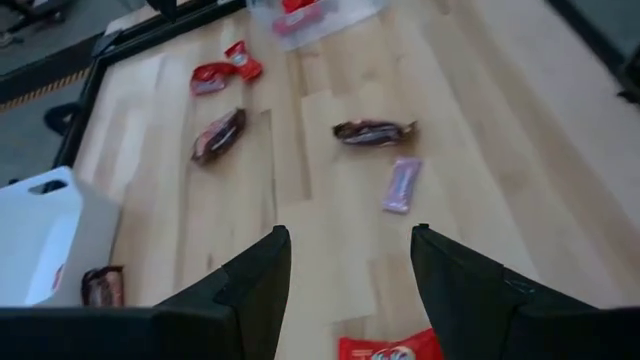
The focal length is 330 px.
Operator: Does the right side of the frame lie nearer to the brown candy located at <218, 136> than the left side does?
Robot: No
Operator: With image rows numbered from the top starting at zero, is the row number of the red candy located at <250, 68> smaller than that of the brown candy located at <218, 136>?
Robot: Yes
